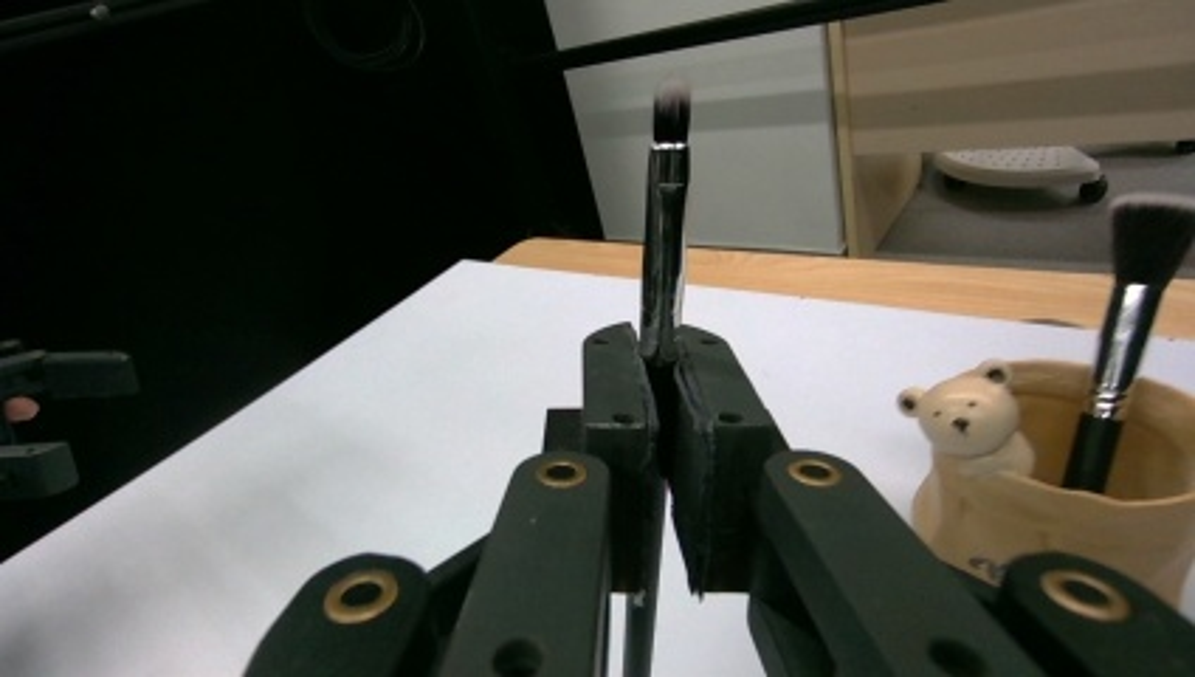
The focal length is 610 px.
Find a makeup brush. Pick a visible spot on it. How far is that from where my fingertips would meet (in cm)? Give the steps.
Where the fingertips would meet: at (644, 374), depth ≈ 11.2 cm
Makeup brush: at (669, 117), depth ≈ 8.8 cm
Forward = object depth - fingertip depth = 8.8 - 11.2 = -2.4 cm
Right of the fingertips ≈ 0.2 cm
Down from the fingertips ≈ -3.8 cm
Straight-line distance = √(forward² + right² + down²) = √((-2.4)² + 0.2² + (-3.8)²) = 4.5 cm
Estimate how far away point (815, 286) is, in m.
0.492
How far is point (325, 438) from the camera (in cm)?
46.8
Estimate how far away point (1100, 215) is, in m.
1.491
